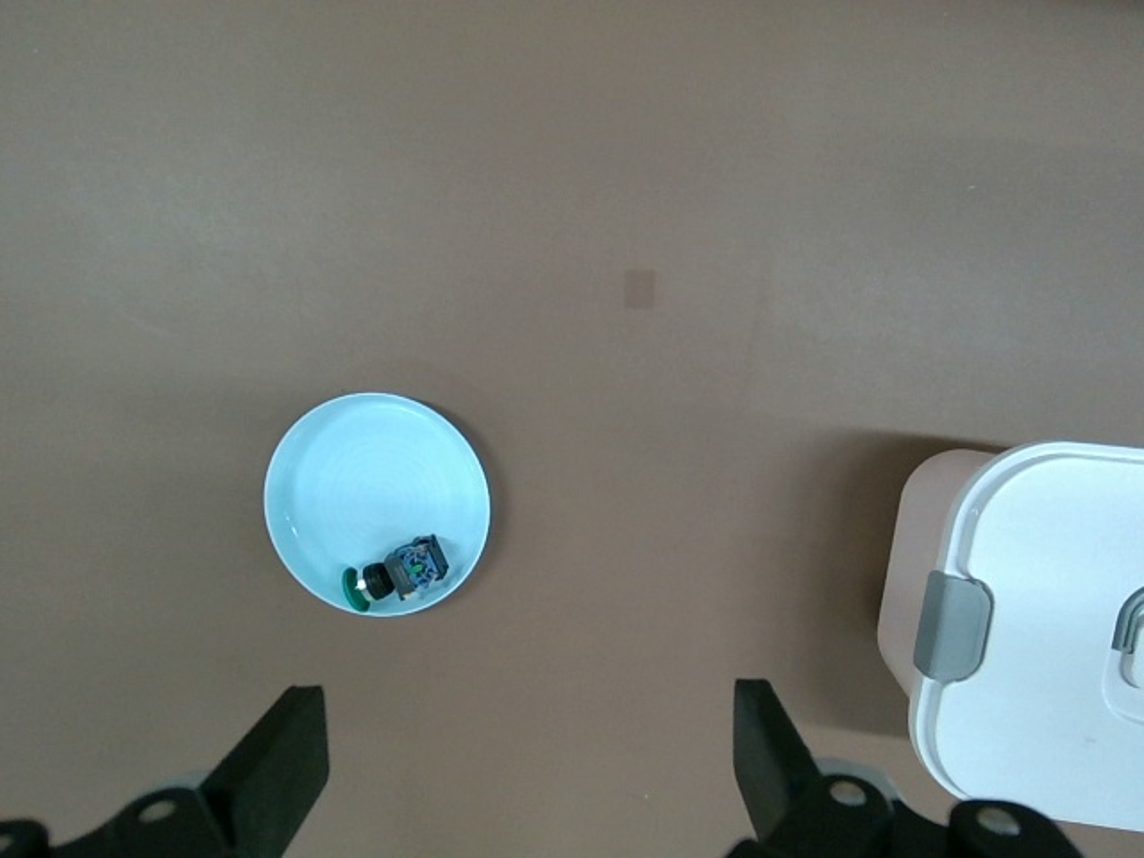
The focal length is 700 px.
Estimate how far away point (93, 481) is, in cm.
58.7
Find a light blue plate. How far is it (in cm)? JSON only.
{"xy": [370, 472], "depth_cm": 57.2}
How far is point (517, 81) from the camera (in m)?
0.529
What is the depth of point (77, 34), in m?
0.539
